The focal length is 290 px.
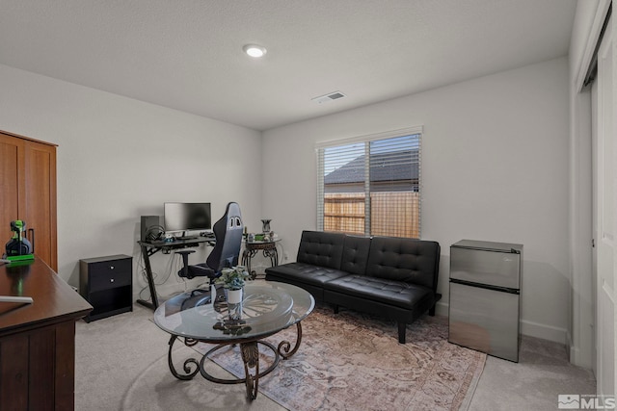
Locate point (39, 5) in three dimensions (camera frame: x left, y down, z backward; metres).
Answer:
(1.85, -1.37, -2.02)

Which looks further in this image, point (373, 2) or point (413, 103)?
point (413, 103)

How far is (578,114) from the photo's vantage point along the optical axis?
2305mm

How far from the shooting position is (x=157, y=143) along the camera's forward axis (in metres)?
4.05

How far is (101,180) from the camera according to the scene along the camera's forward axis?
3557 mm

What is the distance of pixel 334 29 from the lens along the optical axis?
2.29 meters

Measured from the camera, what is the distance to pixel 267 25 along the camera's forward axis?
224 centimetres

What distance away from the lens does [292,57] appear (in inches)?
106

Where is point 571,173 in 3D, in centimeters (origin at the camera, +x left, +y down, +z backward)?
(-222, -27, -249)

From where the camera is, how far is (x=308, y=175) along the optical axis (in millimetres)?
4742

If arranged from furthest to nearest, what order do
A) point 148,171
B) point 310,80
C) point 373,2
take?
1. point 148,171
2. point 310,80
3. point 373,2

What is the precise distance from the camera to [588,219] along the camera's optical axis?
2.28 m

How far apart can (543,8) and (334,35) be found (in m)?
1.45

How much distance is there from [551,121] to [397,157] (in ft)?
5.04

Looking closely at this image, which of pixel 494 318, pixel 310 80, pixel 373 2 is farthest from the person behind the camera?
pixel 310 80

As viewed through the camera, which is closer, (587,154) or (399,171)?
(587,154)

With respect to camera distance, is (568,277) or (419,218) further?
(419,218)

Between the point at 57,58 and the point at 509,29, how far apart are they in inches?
154

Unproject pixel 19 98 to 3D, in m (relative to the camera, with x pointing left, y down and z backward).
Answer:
(2.92, -1.08, -2.97)

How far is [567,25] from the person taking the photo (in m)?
2.23

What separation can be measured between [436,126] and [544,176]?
1.17 m

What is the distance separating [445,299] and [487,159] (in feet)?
5.30

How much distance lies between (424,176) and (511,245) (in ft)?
3.95
